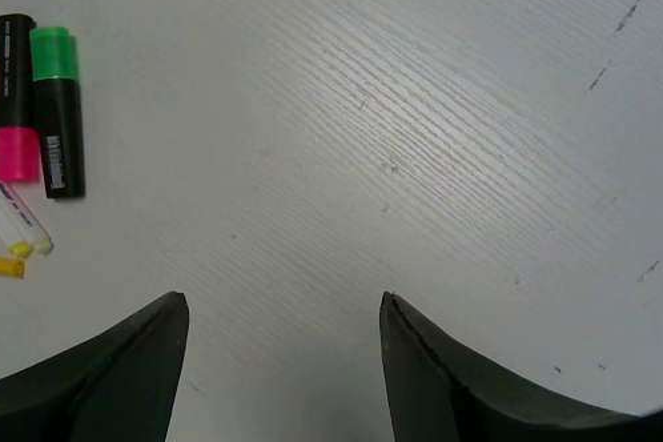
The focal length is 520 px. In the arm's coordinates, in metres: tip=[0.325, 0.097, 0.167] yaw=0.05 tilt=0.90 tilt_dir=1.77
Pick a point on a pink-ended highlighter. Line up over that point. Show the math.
Pink-ended highlighter: at (16, 139)
Where the gripper would land: (346, 277)
Error right in the picture: about -0.206 m
Error up in the picture: about 0.084 m
Picture right, in the arm's axes = (cos(yaw), sin(yaw)) = (cos(0.05), sin(0.05)) = (0.999, 0.050)
Picture up, in the arm's axes = (-sin(yaw), cos(yaw)) = (-0.050, 0.999)
Move = error right * picture right + error up * picture up = -0.206 * (0.999, 0.050) + 0.084 * (-0.050, 0.999) = (-0.210, 0.074) m
New position = tip + move = (0.325, 0.097) + (-0.210, 0.074) = (0.115, 0.171) m
Distance to move = sqrt((-0.210)^2 + 0.074^2) = 0.223 m
Lined up to begin with (within 0.02 m)? 0.223 >= 0.02, so no
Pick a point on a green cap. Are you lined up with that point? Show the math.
Green cap: at (52, 43)
Where the gripper would land: (346, 277)
Error right in the picture: about -0.179 m
Error up in the picture: about 0.142 m
Picture right, in the arm's axes = (cos(yaw), sin(yaw)) = (cos(0.05), sin(0.05)) = (0.999, 0.050)
Picture up, in the arm's axes = (-sin(yaw), cos(yaw)) = (-0.050, 0.999)
Move = error right * picture right + error up * picture up = -0.179 * (0.999, 0.050) + 0.142 * (-0.050, 0.999) = (-0.186, 0.133) m
New position = tip + move = (0.325, 0.097) + (-0.186, 0.133) = (0.139, 0.230) m
Distance to move = sqrt((-0.186)^2 + 0.133^2) = 0.229 m
Lined up (within 0.02 m)? 0.229 >= 0.02, so no
